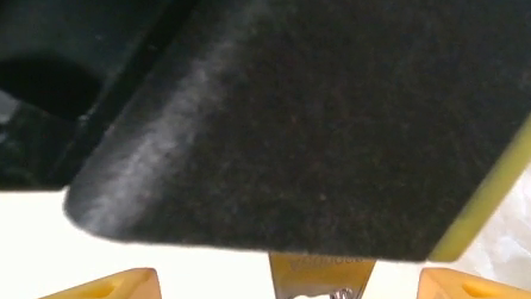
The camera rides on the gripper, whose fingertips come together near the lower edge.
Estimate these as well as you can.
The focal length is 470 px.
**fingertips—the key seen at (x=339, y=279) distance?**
11 mm

